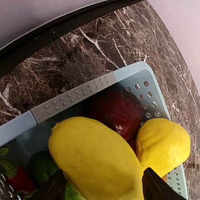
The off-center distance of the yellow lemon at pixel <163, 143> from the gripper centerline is 2 in right.
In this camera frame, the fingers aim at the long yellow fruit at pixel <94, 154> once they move up.
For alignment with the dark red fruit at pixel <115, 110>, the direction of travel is right.
